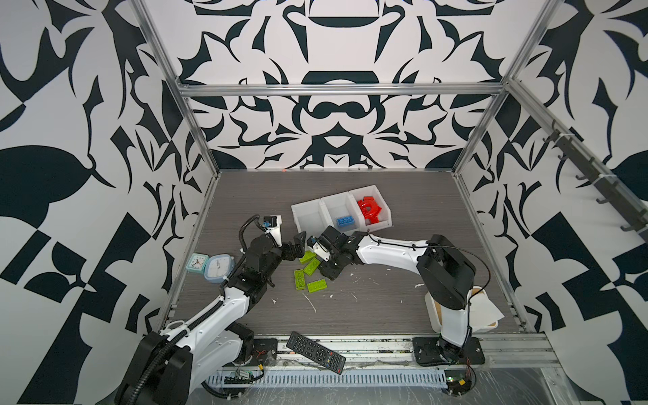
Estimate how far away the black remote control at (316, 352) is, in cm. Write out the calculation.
Opposite edges: (288, 337), (344, 366)
Actual size ≈ 18.0 cm
Apparent size = √((344 - 288)² + (366 - 337)²) = 63 px
Focal length ≈ 260 px
Distance = focal length × actual size / apparent size = 260 × 18.0 / 63 = 74.3 cm
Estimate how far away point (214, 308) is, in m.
0.526
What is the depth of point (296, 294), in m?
0.867
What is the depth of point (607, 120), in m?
0.617
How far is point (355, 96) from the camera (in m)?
0.998
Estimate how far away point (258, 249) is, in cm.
63.0
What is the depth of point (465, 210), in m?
1.128
